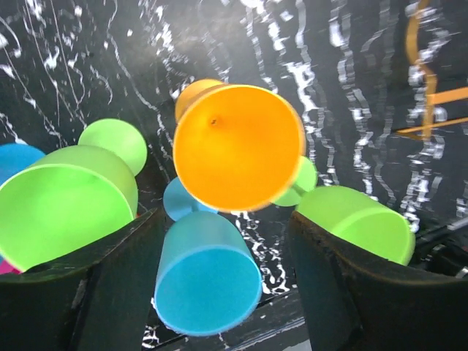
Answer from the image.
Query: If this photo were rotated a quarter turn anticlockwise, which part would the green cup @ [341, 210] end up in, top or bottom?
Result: top
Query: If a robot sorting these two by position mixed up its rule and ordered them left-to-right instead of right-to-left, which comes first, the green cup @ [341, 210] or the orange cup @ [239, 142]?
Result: the orange cup
